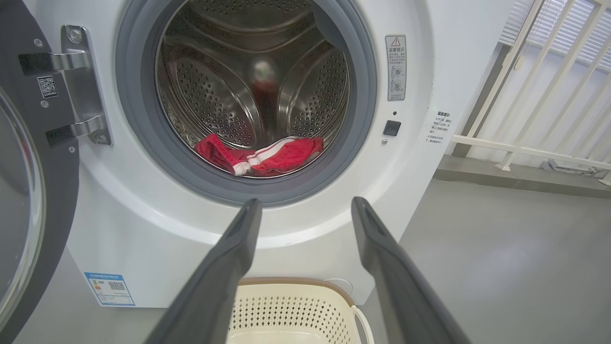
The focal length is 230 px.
The camera depth at pixel column 493, row 196 is 139 centimetres.
The real-world distance between pixel column 554, row 220 and pixel column 387, row 129 is approximately 164 centimetres.
The estimated distance from pixel column 94, row 195 to pixel column 289, row 175 is 29 centimetres.
Of pixel column 557, row 141 and pixel column 365, row 154, the more remote from the camera is pixel column 557, row 141.
